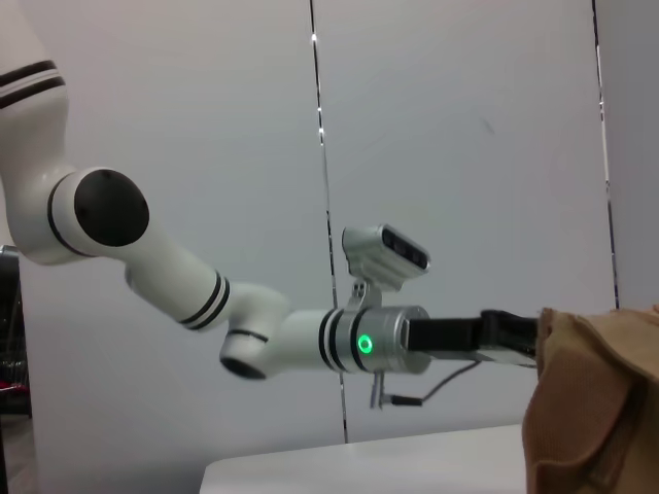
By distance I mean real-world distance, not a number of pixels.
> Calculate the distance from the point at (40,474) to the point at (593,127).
About 89.0 cm
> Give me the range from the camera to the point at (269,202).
About 86.5 cm
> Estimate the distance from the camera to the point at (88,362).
About 82.5 cm
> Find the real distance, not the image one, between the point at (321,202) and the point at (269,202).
About 7.3 cm
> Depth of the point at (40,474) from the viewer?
About 81.8 cm
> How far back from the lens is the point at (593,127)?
About 90.0 cm
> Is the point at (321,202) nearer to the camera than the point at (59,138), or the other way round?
The point at (59,138)
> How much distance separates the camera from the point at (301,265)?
About 87.1 cm
